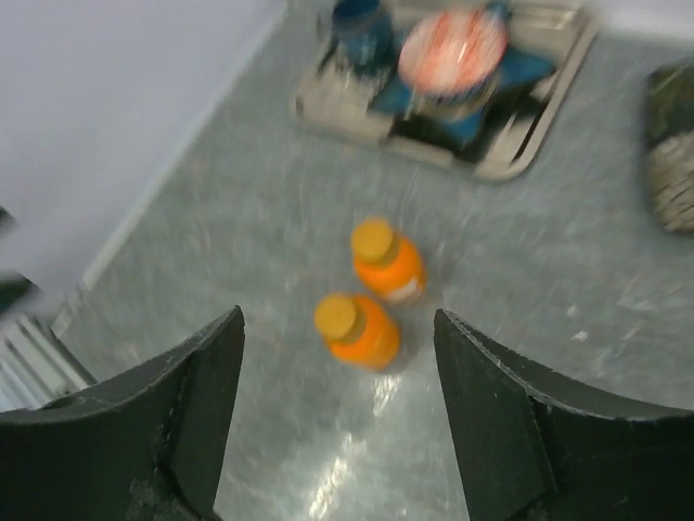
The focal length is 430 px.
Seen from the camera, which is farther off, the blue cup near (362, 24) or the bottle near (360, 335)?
the blue cup
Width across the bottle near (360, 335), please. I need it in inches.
2.4 in
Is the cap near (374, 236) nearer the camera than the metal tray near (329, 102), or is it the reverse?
the cap
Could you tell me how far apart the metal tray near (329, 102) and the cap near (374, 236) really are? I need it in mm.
314 mm
